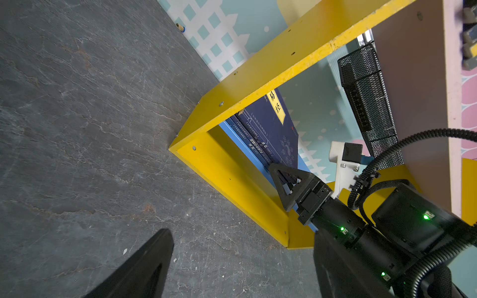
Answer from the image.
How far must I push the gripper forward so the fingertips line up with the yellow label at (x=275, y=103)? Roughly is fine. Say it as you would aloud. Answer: twenty-seven centimetres
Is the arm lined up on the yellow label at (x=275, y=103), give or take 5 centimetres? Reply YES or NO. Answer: NO
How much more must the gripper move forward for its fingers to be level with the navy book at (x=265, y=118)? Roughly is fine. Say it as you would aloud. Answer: twenty-two centimetres
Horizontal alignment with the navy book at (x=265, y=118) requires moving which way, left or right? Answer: right
